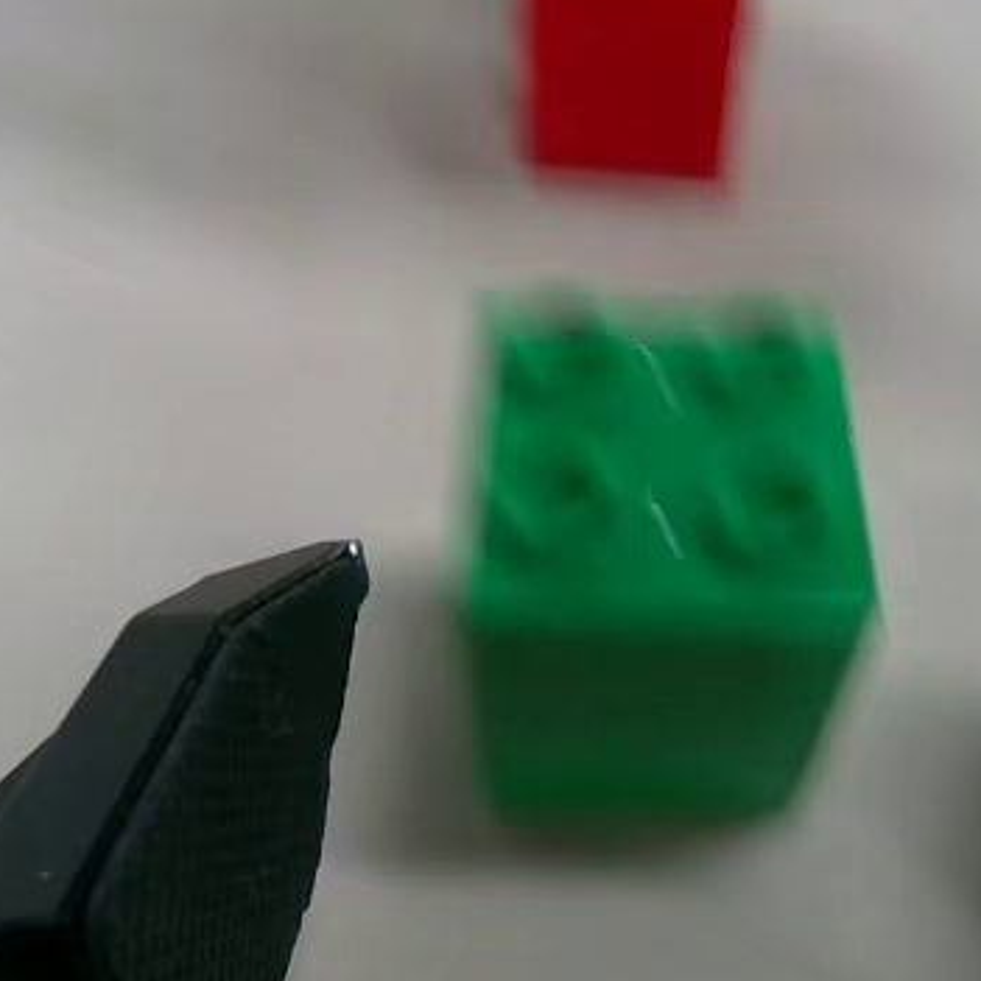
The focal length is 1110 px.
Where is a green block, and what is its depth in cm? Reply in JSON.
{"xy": [672, 568], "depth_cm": 8.8}
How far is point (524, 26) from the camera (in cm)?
15.6
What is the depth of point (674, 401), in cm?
9.9
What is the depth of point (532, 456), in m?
0.093
